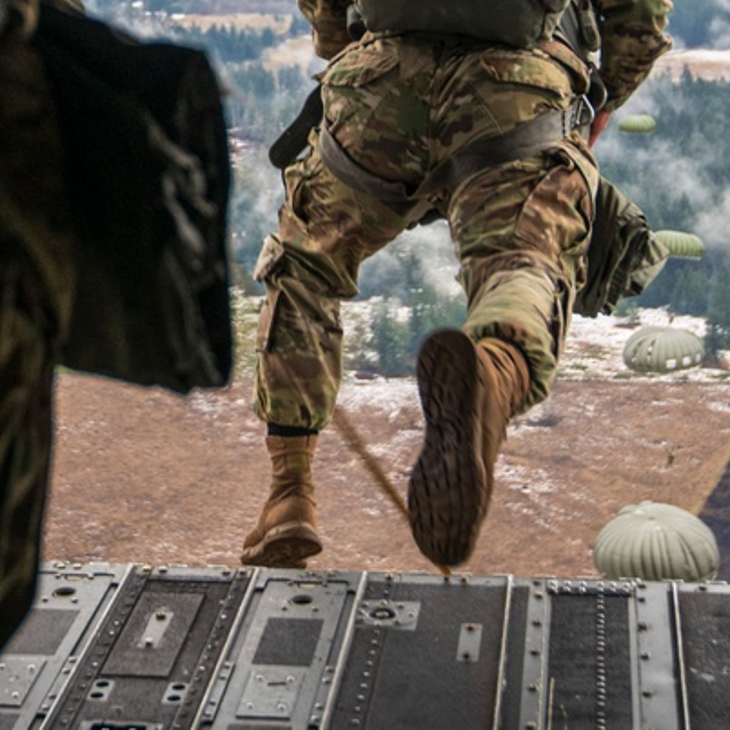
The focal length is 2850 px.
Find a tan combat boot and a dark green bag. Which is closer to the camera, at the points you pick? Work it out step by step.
Tan combat boot: pixel (460, 438), depth ≈ 405.9 cm
Dark green bag: pixel (142, 202), depth ≈ 240.6 cm
Compare the depths: 240.6 < 405.9
Answer: dark green bag
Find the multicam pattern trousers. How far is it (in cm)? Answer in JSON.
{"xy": [480, 211], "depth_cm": 459.7}
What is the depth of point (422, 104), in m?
4.713
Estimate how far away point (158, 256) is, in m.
2.415
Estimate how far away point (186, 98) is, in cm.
244.2
